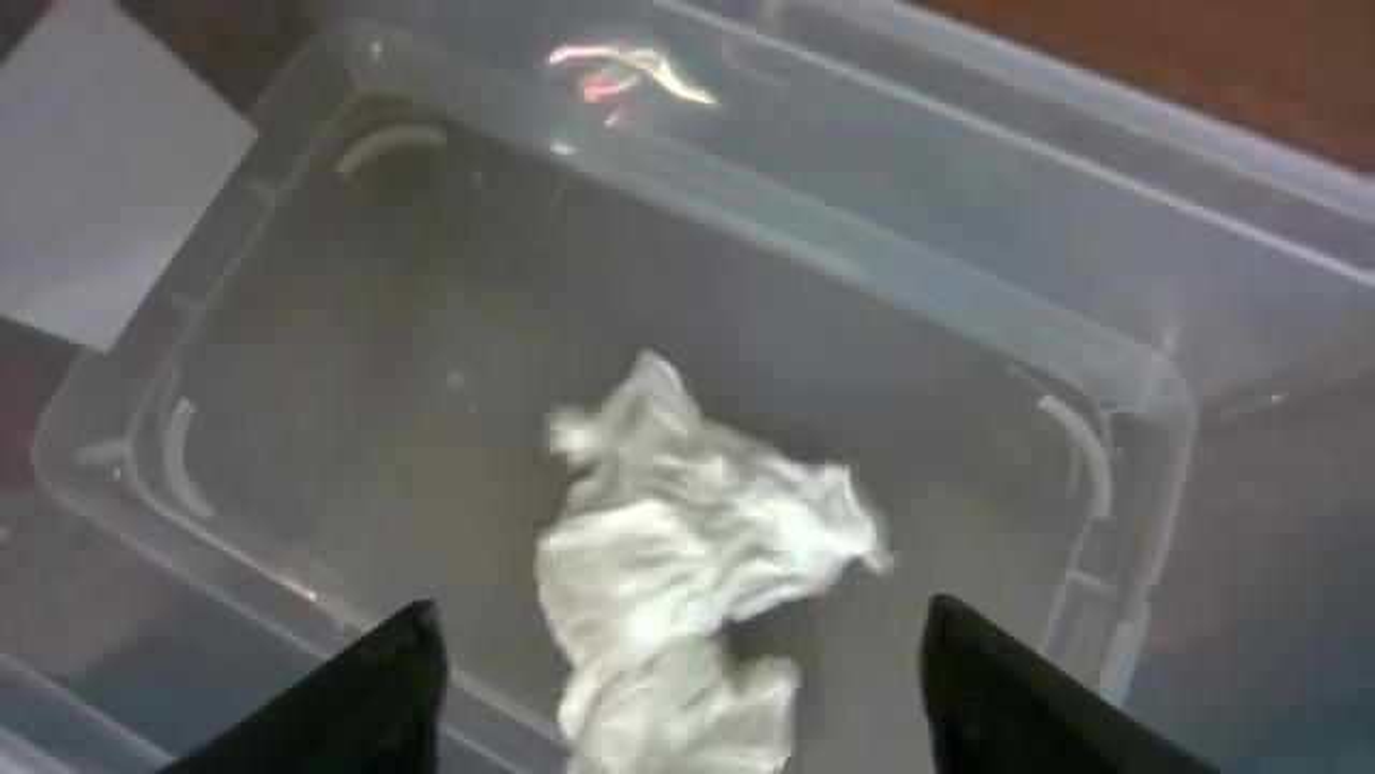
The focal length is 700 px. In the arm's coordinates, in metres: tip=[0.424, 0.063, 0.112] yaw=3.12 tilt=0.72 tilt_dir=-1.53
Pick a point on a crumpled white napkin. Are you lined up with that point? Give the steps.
Crumpled white napkin: at (699, 547)
Where the gripper would land if lowered vertically: (700, 607)
Error right in the image ≈ 0.000 m
Error up in the image ≈ 0.016 m
Image right, in the arm's axes = (cos(yaw), sin(yaw)) = (cos(3.12), sin(3.12)) = (-1.000, 0.022)
Image up, in the arm's axes = (-sin(yaw), cos(yaw)) = (-0.022, -1.000)
Move = error right * image right + error up * image up = 0.000 * (-1.000, 0.022) + 0.016 * (-0.022, -1.000) = (0.000, -0.016) m
Target = tip + move = (0.424, 0.063) + (0.000, -0.016) = (0.424, 0.047) m
Distance to move = sqrt(0.000^2 + (-0.016)^2) = 0.016 m
Lined up (within 0.02 m)? 0.016 < 0.02, so yes
